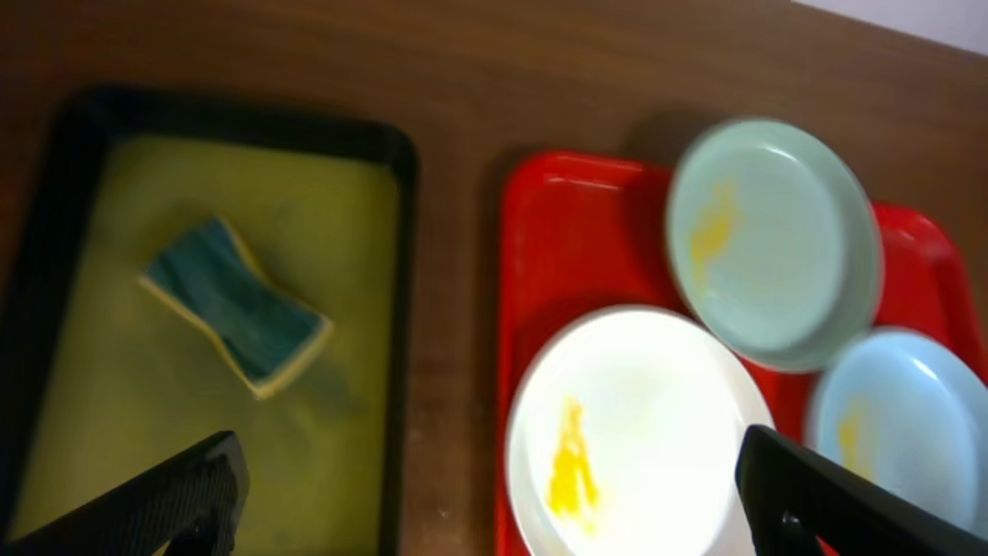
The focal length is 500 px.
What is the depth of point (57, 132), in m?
0.256
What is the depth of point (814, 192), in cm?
40.1
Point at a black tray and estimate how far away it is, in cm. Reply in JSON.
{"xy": [115, 113], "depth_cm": 28.1}
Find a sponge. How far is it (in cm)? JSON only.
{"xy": [204, 277], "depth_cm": 26.1}
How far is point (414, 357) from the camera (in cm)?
30.7
